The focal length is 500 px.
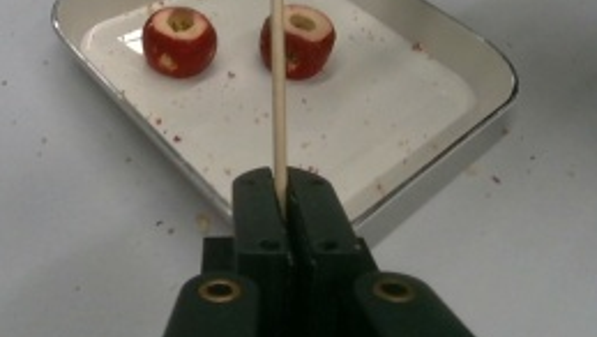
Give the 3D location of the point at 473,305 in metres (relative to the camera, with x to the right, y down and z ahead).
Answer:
(0.054, 0.043, 0.165)

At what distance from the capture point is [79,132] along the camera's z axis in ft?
0.562

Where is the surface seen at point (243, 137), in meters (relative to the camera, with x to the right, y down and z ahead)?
(-0.021, -0.011, 0.184)

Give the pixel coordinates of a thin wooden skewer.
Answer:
(275, 45)

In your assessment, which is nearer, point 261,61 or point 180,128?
point 180,128

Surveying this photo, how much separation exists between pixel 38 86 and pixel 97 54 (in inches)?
1.10

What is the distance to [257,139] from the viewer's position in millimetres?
185

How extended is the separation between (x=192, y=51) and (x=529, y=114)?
15.0 centimetres

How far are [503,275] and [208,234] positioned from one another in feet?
0.324

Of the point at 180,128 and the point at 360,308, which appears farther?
the point at 180,128

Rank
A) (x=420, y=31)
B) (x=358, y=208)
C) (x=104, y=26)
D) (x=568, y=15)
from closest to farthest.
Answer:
(x=358, y=208), (x=104, y=26), (x=420, y=31), (x=568, y=15)

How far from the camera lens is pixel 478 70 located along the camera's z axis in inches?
9.15

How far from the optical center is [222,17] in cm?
22.8

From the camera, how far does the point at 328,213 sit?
8.4cm

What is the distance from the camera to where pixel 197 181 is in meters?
0.148

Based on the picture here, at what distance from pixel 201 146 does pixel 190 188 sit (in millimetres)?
17

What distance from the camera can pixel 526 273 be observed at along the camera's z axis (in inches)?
7.03

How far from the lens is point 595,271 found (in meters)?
0.186
